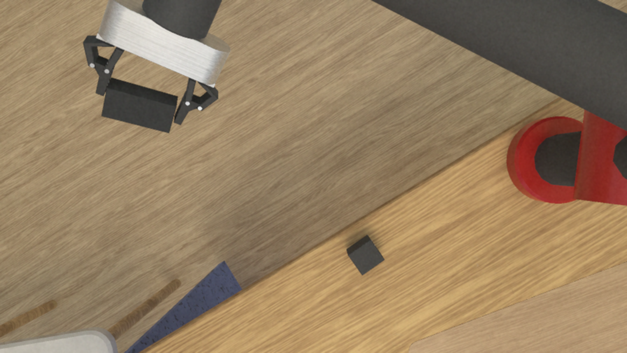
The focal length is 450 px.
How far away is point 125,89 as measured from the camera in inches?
20.02

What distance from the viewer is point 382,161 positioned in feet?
4.330

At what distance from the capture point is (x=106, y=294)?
1.348 metres

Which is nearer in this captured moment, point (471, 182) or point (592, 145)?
point (592, 145)

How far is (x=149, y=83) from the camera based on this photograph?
4.362ft

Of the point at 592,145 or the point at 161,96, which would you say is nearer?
the point at 592,145

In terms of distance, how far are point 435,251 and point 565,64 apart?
1.241 ft

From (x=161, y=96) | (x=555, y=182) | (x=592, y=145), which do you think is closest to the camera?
(x=592, y=145)

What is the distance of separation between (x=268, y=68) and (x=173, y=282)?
26.68 inches

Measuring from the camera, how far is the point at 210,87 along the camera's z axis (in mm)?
525

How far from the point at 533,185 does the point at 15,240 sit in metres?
1.414

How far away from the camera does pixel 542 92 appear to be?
4.280 ft

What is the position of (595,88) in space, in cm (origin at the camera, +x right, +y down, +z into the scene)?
(20.0, -6.2, 32.0)

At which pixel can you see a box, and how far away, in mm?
(139,105), 512 mm

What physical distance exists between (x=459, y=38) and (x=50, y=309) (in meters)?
1.399

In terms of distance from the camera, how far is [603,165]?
0.450m

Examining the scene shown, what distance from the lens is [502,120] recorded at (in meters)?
1.309

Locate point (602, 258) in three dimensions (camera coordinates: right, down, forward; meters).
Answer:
(0.414, 0.118, 0.645)

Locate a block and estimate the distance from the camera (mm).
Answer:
(364, 255), 607 mm
